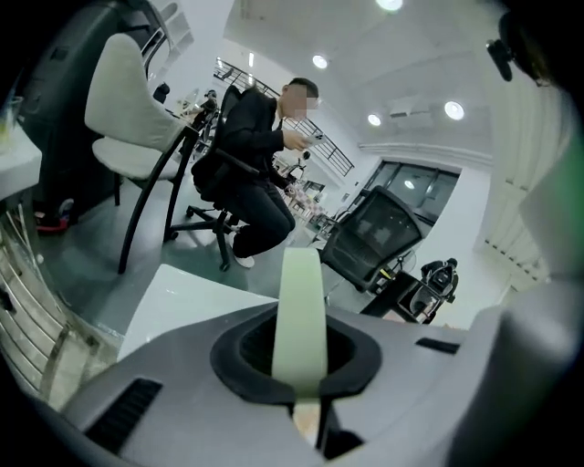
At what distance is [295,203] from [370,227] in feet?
4.67

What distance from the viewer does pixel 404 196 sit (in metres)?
3.93

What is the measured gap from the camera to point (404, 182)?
4.08 meters

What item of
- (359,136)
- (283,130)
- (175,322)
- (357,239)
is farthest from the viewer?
(359,136)

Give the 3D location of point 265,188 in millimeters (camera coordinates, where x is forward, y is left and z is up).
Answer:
(790, 150, 270)

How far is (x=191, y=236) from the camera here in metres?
0.85

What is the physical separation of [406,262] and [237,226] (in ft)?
12.99

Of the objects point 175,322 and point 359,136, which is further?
point 359,136

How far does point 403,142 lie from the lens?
364.0 cm

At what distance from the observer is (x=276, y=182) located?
1.05m

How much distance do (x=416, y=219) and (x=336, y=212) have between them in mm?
5414

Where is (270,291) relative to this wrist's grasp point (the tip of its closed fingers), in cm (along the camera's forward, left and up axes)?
(83.8, 15.1, -36.7)

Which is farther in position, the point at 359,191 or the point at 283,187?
the point at 359,191

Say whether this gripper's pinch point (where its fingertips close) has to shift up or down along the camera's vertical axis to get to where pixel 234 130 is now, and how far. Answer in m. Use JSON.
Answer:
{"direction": "up", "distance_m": 0.517}

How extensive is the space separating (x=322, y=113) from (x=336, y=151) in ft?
5.95

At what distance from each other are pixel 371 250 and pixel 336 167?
20.444ft

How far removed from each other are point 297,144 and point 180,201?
46.36 inches

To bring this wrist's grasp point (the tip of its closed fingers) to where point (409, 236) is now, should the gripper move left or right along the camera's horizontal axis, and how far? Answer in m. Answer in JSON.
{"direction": "right", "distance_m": 0.748}

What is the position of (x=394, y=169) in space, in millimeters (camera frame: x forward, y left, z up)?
(4539, -4274, 2645)

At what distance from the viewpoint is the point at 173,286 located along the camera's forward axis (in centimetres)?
12.4

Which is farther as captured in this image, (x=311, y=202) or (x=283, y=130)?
(x=311, y=202)

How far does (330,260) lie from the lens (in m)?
0.86

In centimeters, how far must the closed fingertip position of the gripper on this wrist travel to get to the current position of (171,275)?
15.3

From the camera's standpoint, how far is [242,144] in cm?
53.1

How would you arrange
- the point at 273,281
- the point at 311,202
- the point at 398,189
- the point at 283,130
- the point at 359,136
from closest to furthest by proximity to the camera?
1. the point at 283,130
2. the point at 273,281
3. the point at 311,202
4. the point at 398,189
5. the point at 359,136

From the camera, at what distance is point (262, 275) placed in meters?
1.04

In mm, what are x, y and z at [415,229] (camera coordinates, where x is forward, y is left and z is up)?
(678, -775, 26)
